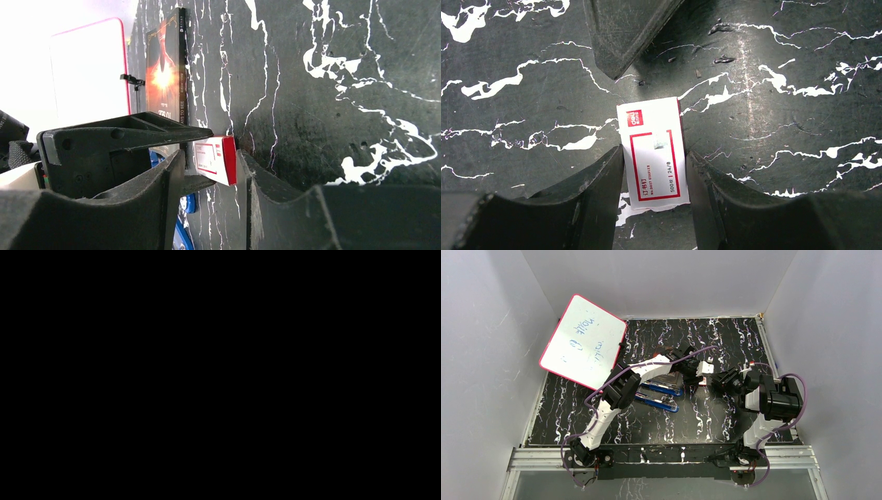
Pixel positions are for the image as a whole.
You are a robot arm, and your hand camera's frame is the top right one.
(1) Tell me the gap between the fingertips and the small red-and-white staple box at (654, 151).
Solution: 7mm
